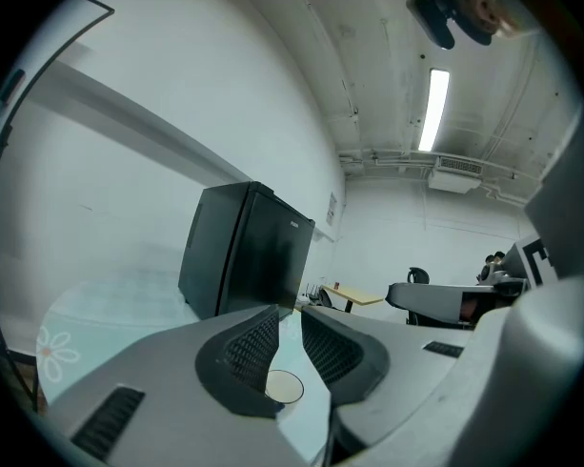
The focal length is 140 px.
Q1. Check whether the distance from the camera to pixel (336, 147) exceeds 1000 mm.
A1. Yes

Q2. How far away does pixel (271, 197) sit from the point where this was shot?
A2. 42 cm

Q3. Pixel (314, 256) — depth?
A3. 246 cm

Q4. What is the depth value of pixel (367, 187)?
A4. 306 cm

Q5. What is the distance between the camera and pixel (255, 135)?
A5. 91 cm

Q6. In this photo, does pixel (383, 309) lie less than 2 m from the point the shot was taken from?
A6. No

